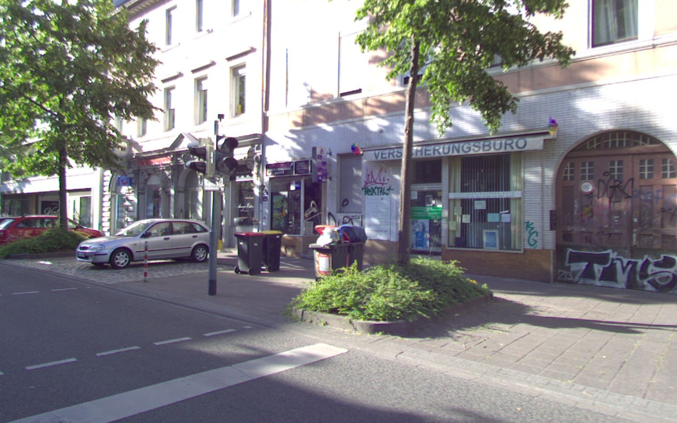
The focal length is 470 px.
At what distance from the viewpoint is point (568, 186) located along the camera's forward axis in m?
11.4

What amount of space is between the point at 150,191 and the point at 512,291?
19.5 meters

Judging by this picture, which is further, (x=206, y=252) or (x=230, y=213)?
(x=230, y=213)

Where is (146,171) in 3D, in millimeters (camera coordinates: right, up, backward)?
(-9688, 1939, -23225)

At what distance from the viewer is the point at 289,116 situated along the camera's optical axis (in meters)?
16.8

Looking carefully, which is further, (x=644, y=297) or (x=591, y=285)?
(x=591, y=285)

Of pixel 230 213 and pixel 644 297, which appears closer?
pixel 644 297

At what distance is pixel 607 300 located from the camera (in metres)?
9.31

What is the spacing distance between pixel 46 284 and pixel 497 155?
37.8ft

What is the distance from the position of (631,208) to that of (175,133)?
59.1 feet

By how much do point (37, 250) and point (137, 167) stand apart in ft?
27.3

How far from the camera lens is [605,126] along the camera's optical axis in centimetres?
1068

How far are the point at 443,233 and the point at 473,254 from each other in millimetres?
968

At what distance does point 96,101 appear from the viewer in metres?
14.0

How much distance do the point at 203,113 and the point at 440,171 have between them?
11891 millimetres

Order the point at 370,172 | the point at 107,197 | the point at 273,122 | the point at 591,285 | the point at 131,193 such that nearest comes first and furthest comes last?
the point at 591,285 → the point at 370,172 → the point at 273,122 → the point at 131,193 → the point at 107,197

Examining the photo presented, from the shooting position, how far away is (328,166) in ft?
51.0

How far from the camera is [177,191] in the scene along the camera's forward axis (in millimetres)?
21294

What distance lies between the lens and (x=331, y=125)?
15563mm

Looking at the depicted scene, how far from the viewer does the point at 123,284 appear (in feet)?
35.0

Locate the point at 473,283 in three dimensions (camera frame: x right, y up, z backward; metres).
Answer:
(2.37, -1.24, -8.53)

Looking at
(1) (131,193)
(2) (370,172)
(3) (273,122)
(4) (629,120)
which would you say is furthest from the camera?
(1) (131,193)

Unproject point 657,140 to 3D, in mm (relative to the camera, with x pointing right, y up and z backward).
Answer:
(6757, 1472, -10363)
